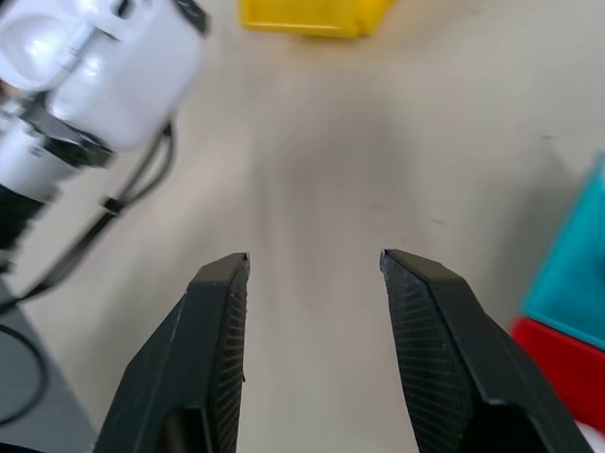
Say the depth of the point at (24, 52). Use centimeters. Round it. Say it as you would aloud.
Twelve centimetres.
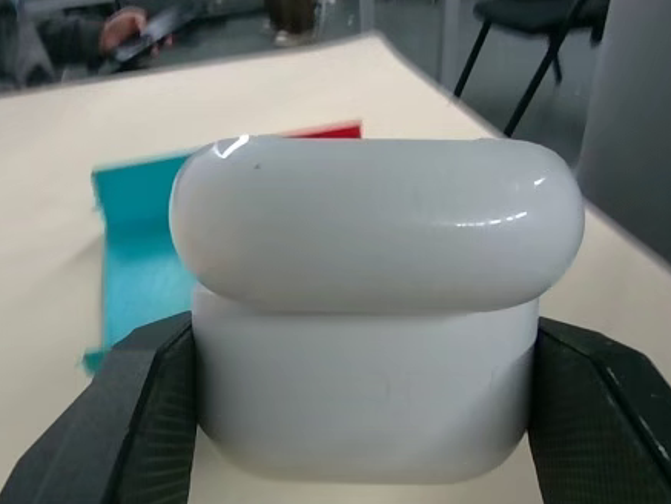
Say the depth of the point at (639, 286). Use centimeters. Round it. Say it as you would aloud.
Thirty-one centimetres.
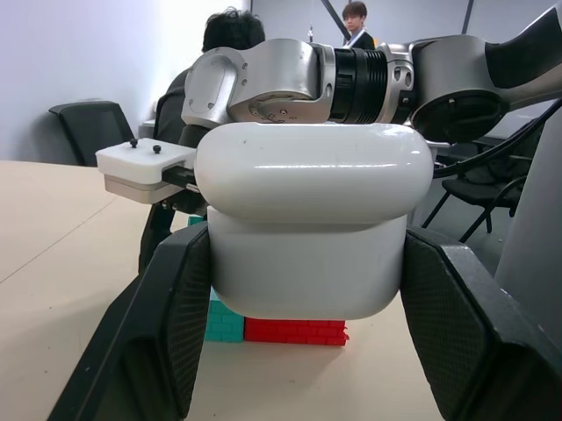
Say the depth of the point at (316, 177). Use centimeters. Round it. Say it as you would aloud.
Seven centimetres.
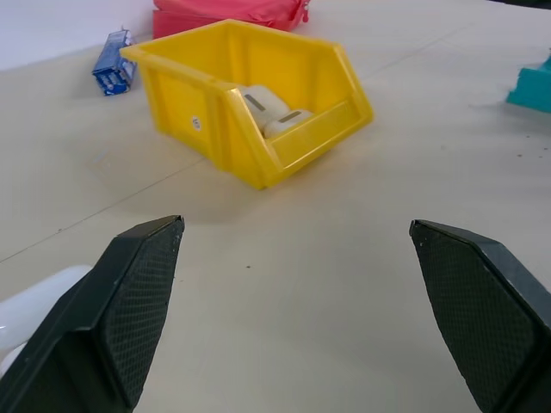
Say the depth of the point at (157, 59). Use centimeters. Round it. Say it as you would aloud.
Twenty-eight centimetres.
